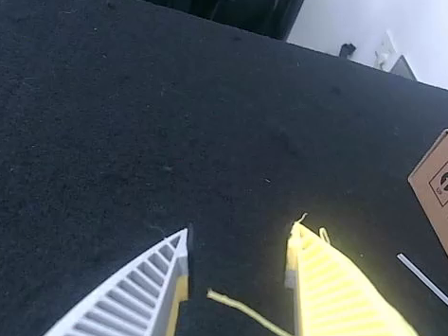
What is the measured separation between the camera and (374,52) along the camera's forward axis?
5.562 feet

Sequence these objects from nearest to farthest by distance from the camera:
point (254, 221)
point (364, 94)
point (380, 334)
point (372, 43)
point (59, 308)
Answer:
1. point (380, 334)
2. point (59, 308)
3. point (254, 221)
4. point (364, 94)
5. point (372, 43)

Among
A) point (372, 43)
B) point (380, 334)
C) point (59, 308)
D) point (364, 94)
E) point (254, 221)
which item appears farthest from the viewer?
point (372, 43)

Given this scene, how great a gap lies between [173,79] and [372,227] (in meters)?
0.190

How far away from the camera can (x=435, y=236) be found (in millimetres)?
297

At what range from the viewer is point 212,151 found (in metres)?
0.299

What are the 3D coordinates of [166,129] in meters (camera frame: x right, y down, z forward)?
(-0.040, -0.027, 0.303)

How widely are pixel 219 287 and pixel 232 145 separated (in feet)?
0.380

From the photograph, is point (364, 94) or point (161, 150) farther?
point (364, 94)

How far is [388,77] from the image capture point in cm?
45.9

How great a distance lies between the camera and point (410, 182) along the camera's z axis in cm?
33.2

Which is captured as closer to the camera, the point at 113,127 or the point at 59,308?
the point at 59,308

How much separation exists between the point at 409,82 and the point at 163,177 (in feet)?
1.069

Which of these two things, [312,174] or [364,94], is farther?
[364,94]

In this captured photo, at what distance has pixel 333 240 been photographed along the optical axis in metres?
0.268

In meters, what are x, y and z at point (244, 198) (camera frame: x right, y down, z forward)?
(0.013, 0.019, 0.275)

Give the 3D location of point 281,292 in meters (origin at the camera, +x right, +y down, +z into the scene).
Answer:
(0.031, 0.068, 0.232)

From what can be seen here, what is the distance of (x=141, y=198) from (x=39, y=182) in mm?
55

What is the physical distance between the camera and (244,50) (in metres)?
0.416

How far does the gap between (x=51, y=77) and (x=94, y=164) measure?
8.9 cm

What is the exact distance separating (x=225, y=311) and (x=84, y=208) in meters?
0.094

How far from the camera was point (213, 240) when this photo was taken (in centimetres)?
24.5

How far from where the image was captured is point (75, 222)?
229 millimetres
